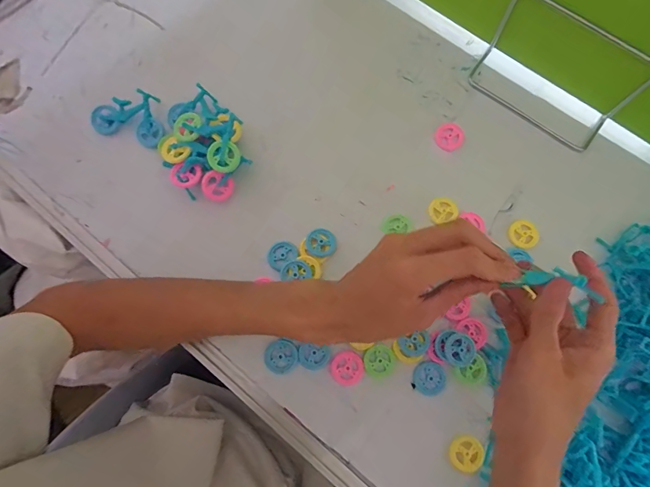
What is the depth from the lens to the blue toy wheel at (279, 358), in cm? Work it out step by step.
Edge pixels: (281, 338), (281, 374)
Physical span across the view ≈ 3.3 cm
Span in pixels = 374 - 338 = 36 px
Focal length ≈ 380 px
Depth = focal length * physical span / span in pixels = 380 * 3.3 / 36 = 34.8 cm
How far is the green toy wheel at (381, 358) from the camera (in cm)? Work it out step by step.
Edge pixels: (379, 343), (379, 377)
Physical span across the view ≈ 3.2 cm
Span in pixels = 377 - 343 = 34 px
Depth = focal length * physical span / span in pixels = 380 * 3.2 / 34 = 35.8 cm
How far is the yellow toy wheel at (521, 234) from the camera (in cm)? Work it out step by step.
Edge pixels: (507, 235), (539, 235)
Physical span across the view ≈ 3.3 cm
Span in pixels = 539 - 507 = 32 px
Depth = focal length * physical span / span in pixels = 380 * 3.3 / 32 = 39.2 cm
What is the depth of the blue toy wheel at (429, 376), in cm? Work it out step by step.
Edge pixels: (429, 360), (429, 396)
Physical span across the view ≈ 3.3 cm
Span in pixels = 396 - 360 = 36 px
Depth = focal length * physical span / span in pixels = 380 * 3.3 / 36 = 34.8 cm
